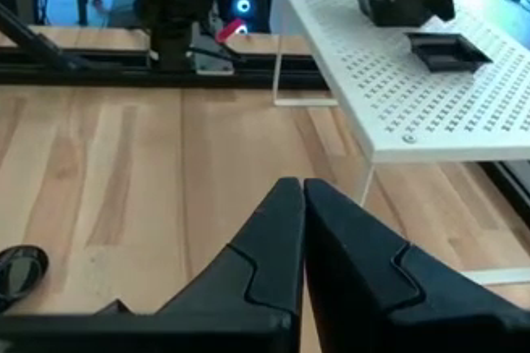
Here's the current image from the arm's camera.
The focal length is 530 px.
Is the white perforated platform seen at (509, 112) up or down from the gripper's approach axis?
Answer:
Down.
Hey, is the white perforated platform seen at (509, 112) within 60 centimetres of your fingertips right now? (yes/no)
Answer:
Yes.
